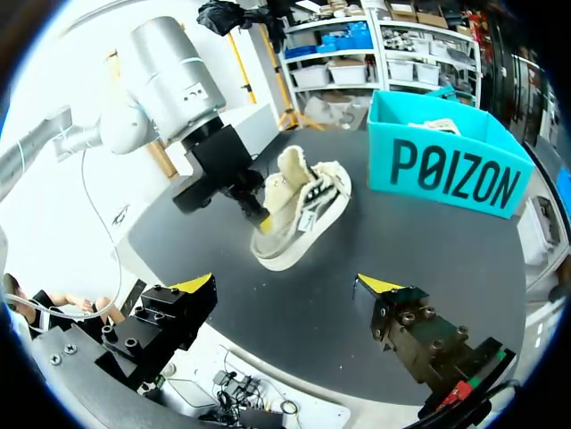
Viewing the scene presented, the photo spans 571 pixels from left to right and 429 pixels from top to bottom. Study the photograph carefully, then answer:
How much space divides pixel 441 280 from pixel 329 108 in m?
2.539

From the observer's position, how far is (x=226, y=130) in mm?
203

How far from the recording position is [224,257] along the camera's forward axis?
0.362 meters

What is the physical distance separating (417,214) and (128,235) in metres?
0.925

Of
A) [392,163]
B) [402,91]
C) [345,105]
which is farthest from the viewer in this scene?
[345,105]

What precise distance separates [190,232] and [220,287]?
20.3 cm

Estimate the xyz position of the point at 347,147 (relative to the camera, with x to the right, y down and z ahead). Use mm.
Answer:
(182, -197, 525)

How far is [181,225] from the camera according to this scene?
480 mm

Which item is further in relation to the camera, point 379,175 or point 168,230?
point 168,230

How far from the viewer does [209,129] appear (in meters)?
0.192

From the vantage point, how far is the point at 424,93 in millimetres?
1443

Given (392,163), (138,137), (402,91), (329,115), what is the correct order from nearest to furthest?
(138,137) < (392,163) < (402,91) < (329,115)

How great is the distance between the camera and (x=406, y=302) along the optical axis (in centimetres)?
6.6

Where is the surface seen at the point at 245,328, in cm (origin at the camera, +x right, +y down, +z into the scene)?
(-6.5, 18.2, 25.2)

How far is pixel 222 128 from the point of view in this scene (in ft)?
0.660

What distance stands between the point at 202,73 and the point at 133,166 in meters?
1.464

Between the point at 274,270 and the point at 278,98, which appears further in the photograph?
the point at 278,98

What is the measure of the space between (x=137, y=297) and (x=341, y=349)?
1812 mm

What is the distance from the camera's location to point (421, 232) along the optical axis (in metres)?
0.276

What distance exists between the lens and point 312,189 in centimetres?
29.7

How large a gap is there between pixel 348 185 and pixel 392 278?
195 millimetres

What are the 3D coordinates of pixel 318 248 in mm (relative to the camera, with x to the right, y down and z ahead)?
(54, 63, 321)

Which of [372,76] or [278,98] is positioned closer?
[372,76]
